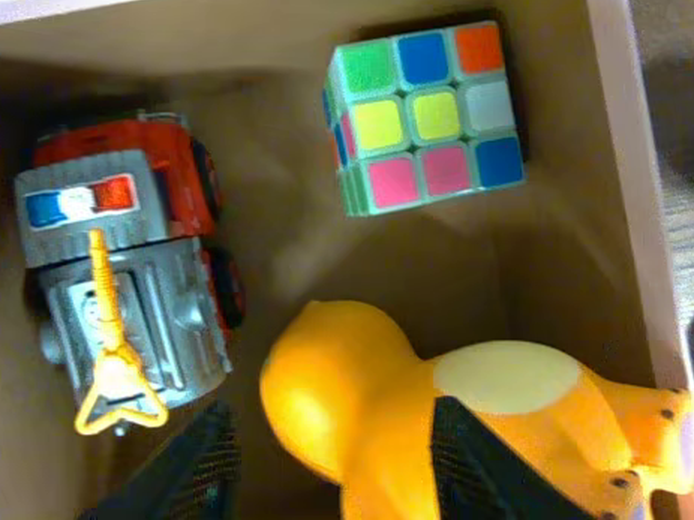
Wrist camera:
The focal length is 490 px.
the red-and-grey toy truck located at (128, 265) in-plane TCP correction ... 6 centimeters to the left and 1 centimeter up.
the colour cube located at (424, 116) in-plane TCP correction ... 3 centimeters to the right and 4 centimeters up.
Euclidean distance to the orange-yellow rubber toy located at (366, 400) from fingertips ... 6 centimeters.
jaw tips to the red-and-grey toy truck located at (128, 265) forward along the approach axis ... 5 centimeters.
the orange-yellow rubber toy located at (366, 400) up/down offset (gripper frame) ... The gripper should go 4 centimeters down.
